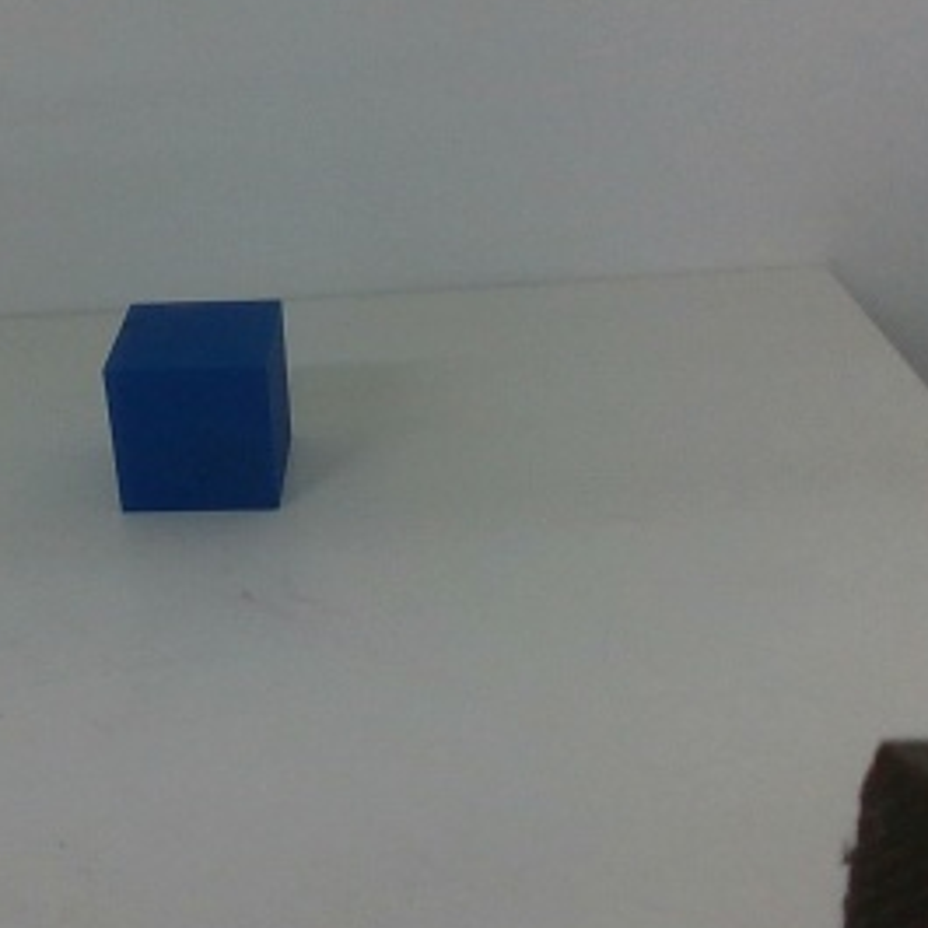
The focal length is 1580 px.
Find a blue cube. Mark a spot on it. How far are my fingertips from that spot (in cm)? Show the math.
Where the fingertips would meet: at (368, 855), depth ≈ 11.9 cm
Blue cube: at (194, 404), depth ≈ 47.4 cm
Ahead = object depth - fingertip depth = 47.4 - 11.9 = 35.5 cm
Right of the fingertips ≈ -3.0 cm
Down from the fingertips ≈ -3.9 cm
Straight-line distance = √(ahead² + right² + down²) = √(35.5² + (-3.0)² + (-3.9)²) = 35.8 cm
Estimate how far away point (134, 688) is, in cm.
41.5
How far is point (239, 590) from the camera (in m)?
0.456
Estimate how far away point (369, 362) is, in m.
0.597
